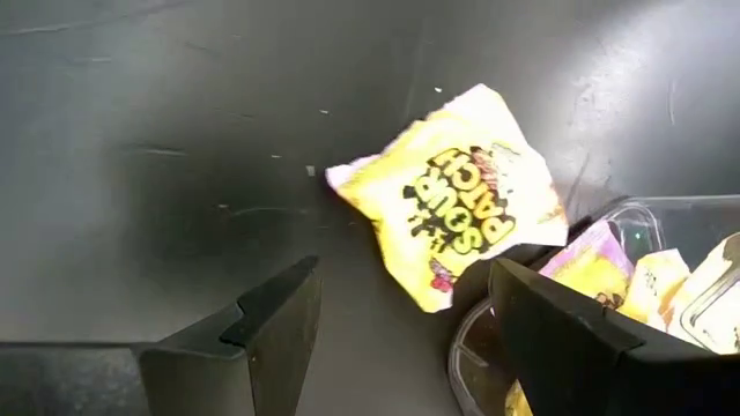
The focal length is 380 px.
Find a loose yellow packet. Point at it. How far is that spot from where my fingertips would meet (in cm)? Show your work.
Where the fingertips would meet: pixel (408, 276), depth ≈ 11.0 cm
Loose yellow packet: pixel (456, 208), depth ≈ 12.4 cm
Forward = object depth - fingertip depth = 12.4 - 11.0 = 1.4 cm
Right of the fingertips ≈ 1.7 cm
Down from the fingertips ≈ -2.0 cm
Total distance = sqrt(forward^2 + right^2 + down^2) = sqrt(1.4^2 + 1.7^2 + (-2.0)^2) = 3.0 cm
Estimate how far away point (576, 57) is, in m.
0.169
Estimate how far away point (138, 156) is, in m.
0.108
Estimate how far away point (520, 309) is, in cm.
8.7
